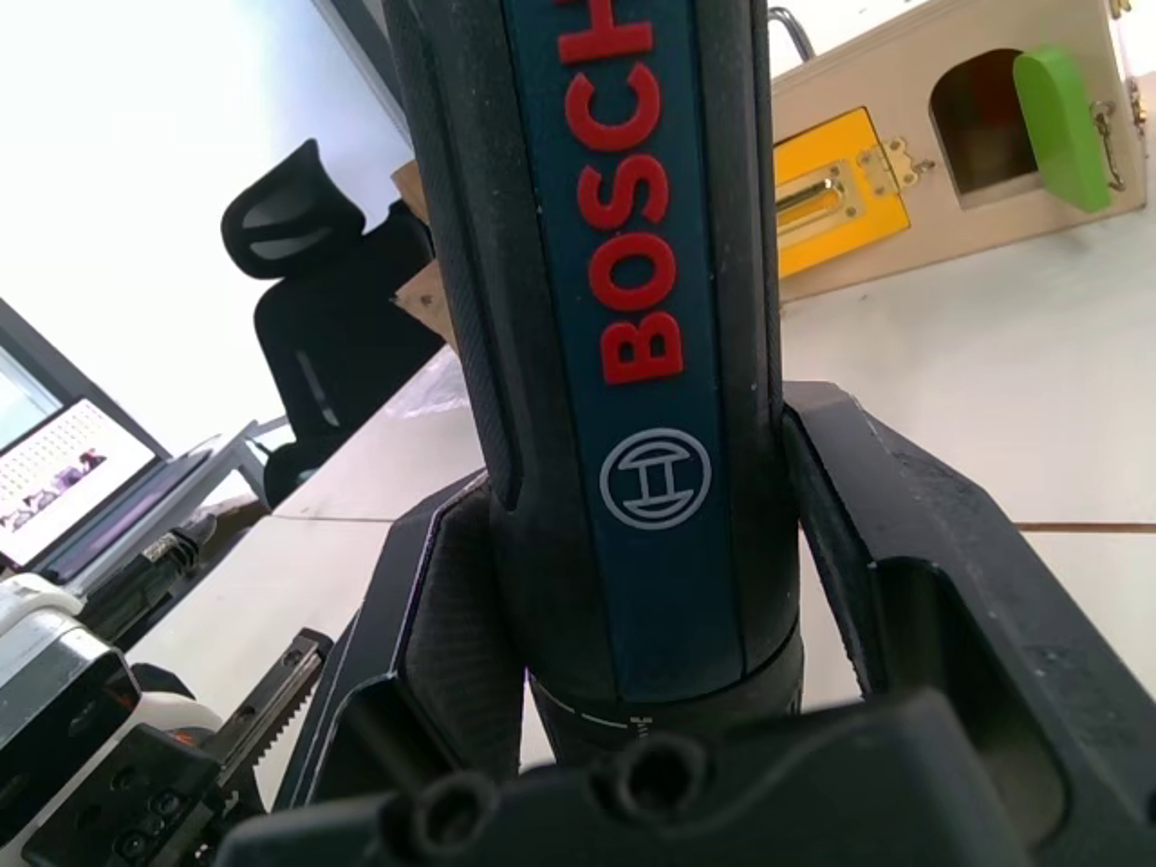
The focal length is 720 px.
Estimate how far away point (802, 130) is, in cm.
36.9
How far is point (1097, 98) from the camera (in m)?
0.316
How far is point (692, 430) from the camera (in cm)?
6.7
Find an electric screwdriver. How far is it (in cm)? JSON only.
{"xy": [591, 134], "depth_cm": 5.7}
